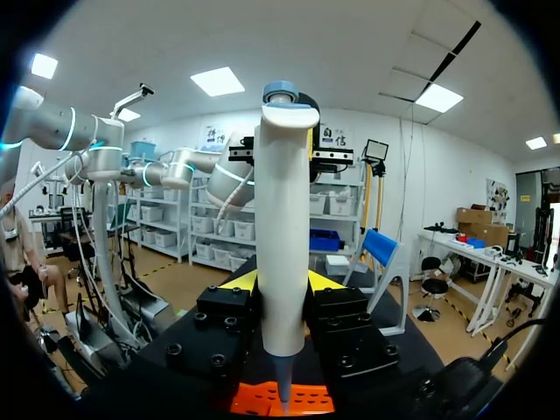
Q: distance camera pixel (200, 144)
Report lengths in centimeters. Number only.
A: 299.7
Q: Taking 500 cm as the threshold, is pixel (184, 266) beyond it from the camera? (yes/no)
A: no
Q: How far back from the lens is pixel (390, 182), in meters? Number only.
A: 2.495
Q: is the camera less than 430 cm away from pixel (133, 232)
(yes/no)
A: yes
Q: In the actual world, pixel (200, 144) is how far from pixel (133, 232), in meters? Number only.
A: 2.281
